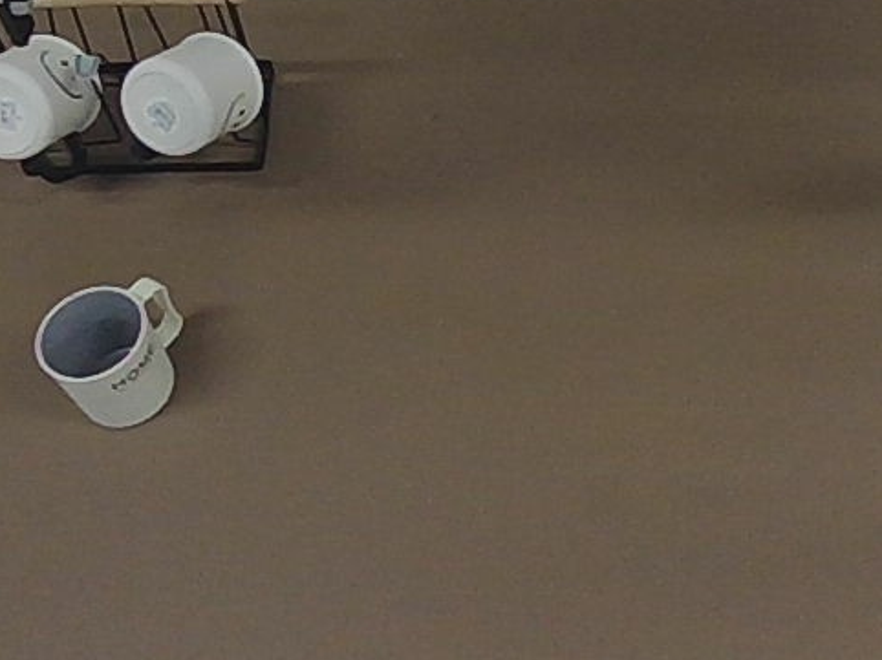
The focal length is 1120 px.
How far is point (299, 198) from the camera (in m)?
1.065
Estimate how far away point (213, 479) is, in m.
0.901
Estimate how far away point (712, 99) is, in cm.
114.5
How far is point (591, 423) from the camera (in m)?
0.936
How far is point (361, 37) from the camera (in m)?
1.189
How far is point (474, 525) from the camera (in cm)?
88.2
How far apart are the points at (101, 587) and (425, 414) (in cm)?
27.4
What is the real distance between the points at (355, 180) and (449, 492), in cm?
32.9
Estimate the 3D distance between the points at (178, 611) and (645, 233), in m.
0.499
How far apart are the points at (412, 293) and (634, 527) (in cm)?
28.7
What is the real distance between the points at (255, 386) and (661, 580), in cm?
37.2
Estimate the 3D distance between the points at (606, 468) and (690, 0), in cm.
54.6
